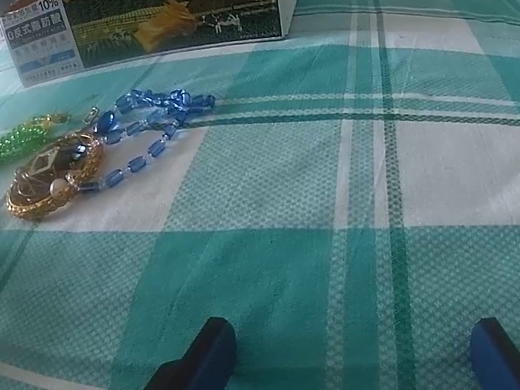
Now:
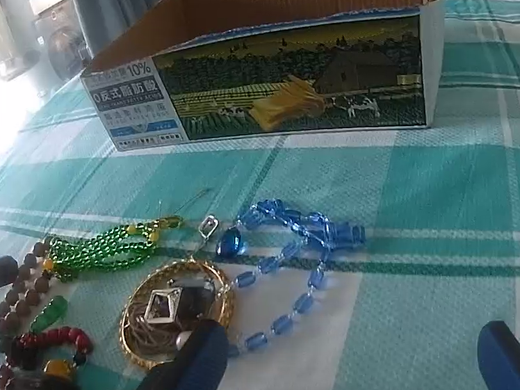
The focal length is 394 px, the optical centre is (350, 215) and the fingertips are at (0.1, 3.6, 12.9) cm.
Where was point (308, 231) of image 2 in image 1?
[168, 101]
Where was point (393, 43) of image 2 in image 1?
out of view
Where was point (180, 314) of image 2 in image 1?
[56, 163]
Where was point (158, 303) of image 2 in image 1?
[40, 162]
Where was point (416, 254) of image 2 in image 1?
[256, 111]
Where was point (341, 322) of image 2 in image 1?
[186, 158]
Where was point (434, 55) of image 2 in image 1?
out of view
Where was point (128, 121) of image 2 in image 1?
[35, 55]
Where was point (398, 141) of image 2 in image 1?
[256, 48]
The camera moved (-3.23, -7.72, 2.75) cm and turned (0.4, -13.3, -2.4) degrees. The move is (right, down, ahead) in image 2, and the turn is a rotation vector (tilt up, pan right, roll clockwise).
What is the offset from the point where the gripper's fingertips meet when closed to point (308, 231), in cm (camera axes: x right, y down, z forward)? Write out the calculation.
Same point in image 1: (168, 101)
Lens distortion: too large to triangulate
Depth: about 20.3 cm
Right of the camera = (x - centre x) * depth / focal length = (308 - 350) * 20.3 / 394 = -2.2 cm
Down from the camera = (y - centre y) * depth / focal length = (231 - 215) * 20.3 / 394 = 0.8 cm
From the fingertips = (right, down, depth) - fingertips = (-2.2, 0.8, 20.3) - (0.1, 3.6, 12.9) = (-2.3, -2.8, 7.4) cm
Between the fingers? no
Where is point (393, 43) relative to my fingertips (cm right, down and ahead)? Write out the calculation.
Same point in image 1: out of view, so can't triangulate
Depth: about 21.8 cm
Right of the camera: about 2.5 cm
Down from the camera: about -10.2 cm
From the fingertips = (right, down, depth) - fingertips = (2.5, -10.2, 21.8) - (0.1, 3.6, 12.9) = (2.4, -13.8, 8.9) cm
Between the fingers? no
